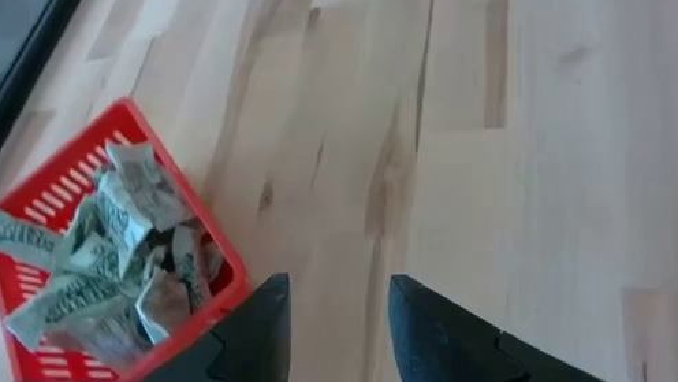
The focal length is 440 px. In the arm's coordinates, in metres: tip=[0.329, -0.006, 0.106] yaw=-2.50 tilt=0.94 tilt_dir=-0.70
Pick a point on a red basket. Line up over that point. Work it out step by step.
Red basket: pixel (43, 200)
Where the gripper would land: (396, 378)
Offset right in the picture ≈ -0.192 m
Offset up in the picture ≈ 0.107 m
Picture right, in the arm's axes = (cos(yaw), sin(yaw)) = (cos(-2.50), sin(-2.50)) = (-0.801, -0.598)
Picture up, in the arm's axes = (-sin(yaw), cos(yaw)) = (0.598, -0.801)
Move = offset right × picture right + offset up × picture up = -0.192 × (-0.801, -0.598) + 0.107 × (0.598, -0.801) = (0.218, 0.029) m
Goal = tip + move = (0.329, -0.006) + (0.218, 0.029) = (0.547, 0.023) m
Length of the move = √(0.218² + 0.029²) = 0.220 m
Lined up before the move (within 0.02 m)? 0.220 ≥ 0.02, so no
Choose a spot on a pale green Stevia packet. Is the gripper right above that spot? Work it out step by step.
Pale green Stevia packet: pixel (3, 233)
Where the gripper would land: (396, 378)
Offset right in the picture ≈ -0.199 m
Offset up in the picture ≈ 0.080 m
Picture right, in the arm's axes = (cos(yaw), sin(yaw)) = (cos(-2.50), sin(-2.50)) = (-0.801, -0.598)
Picture up, in the arm's axes = (-sin(yaw), cos(yaw)) = (0.598, -0.801)
Move = offset right × picture right + offset up × picture up = -0.199 × (-0.801, -0.598) + 0.080 × (0.598, -0.801) = (0.207, 0.055) m
Goal = tip + move = (0.329, -0.006) + (0.207, 0.055) = (0.536, 0.049) m
Length of the move = √(0.207² + 0.055²) = 0.214 m
Lined up (within 0.02 m)? 0.214 ≥ 0.02, so no
